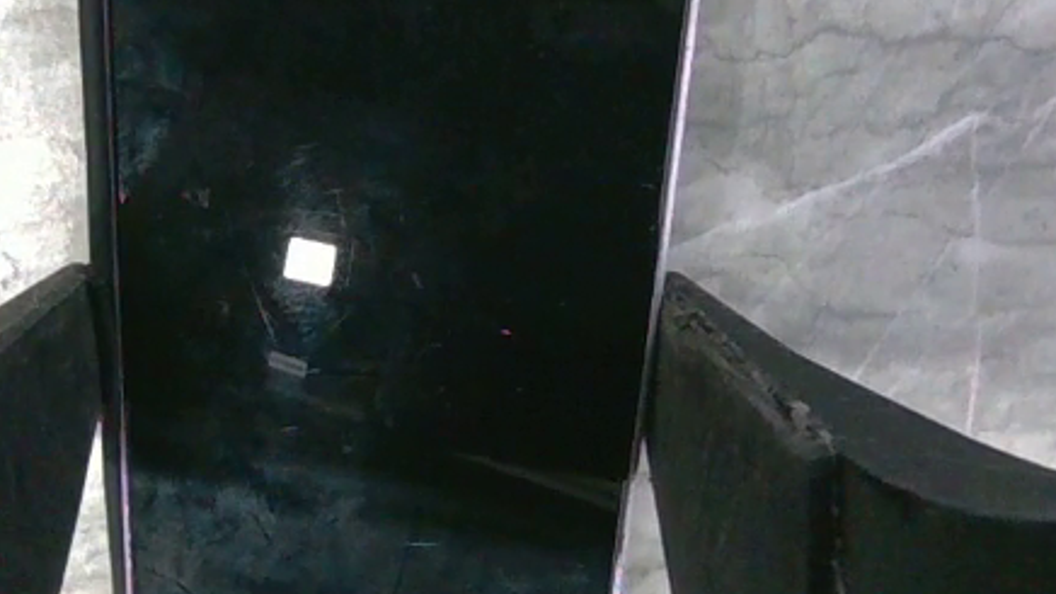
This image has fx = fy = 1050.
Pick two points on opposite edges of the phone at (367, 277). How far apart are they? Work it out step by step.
Actual span ~ 7.4 cm
Opposite edges: (98, 277), (660, 277)
Apparent span = 660 - 98 = 562 px
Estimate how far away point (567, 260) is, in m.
0.135
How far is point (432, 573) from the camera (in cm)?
15.0
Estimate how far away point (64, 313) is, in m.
0.127
